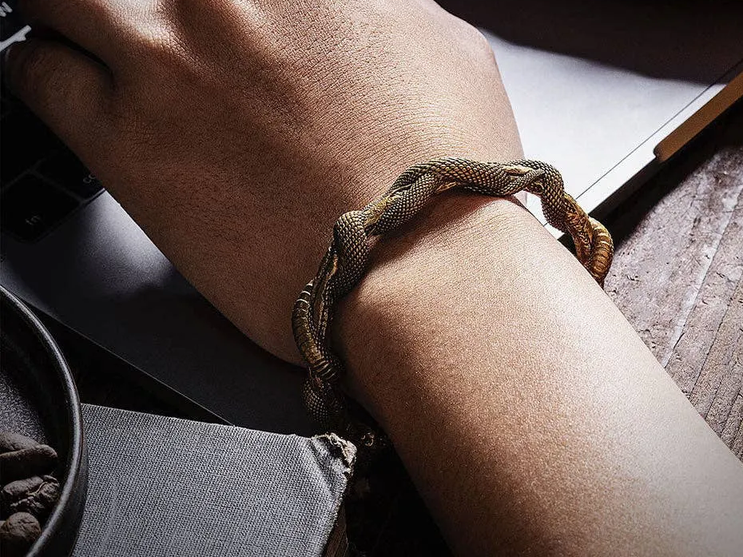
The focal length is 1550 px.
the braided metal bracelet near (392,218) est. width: 6 centimeters
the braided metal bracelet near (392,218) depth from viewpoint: 29 centimeters
